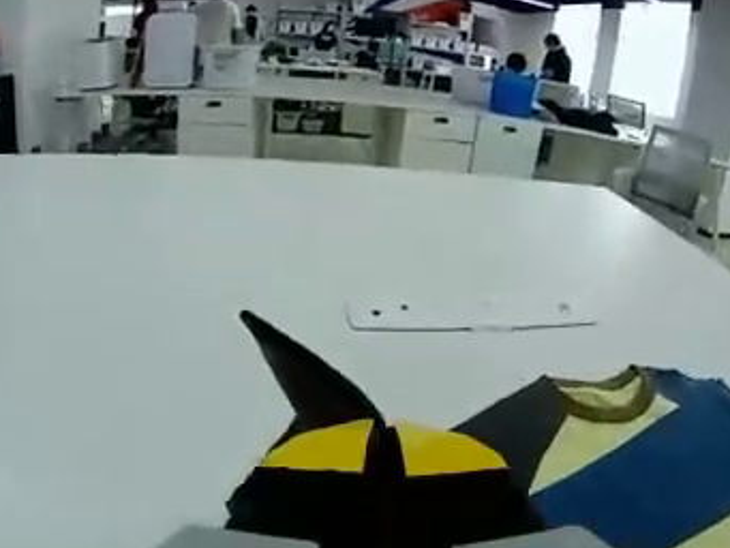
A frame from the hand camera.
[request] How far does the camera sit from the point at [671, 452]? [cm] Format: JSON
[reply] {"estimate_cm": 30.2}
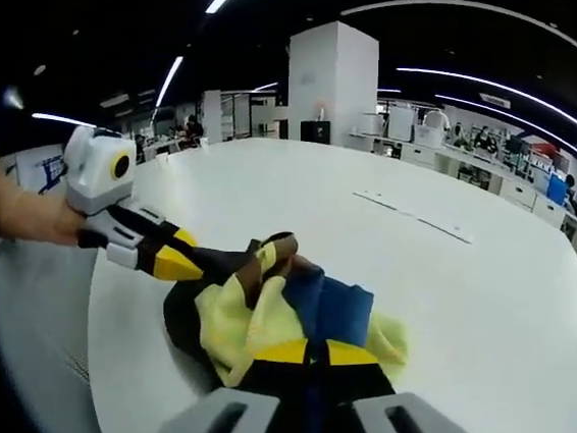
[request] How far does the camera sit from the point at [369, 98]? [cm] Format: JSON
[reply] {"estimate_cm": 281.6}
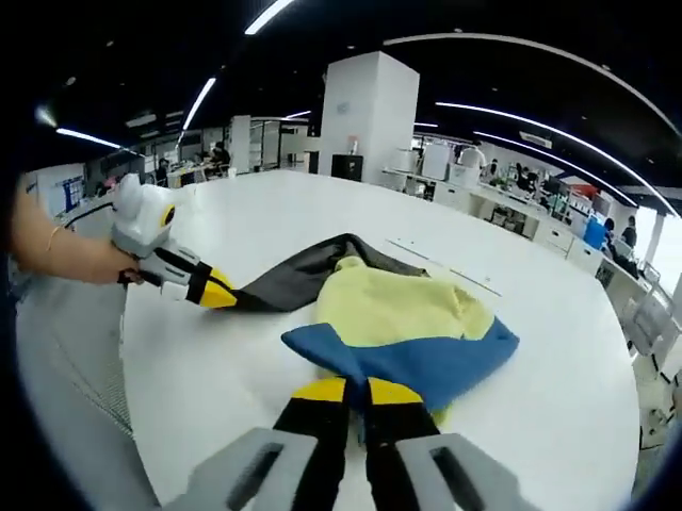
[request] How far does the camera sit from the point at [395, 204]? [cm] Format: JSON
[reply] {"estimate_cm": 83.2}
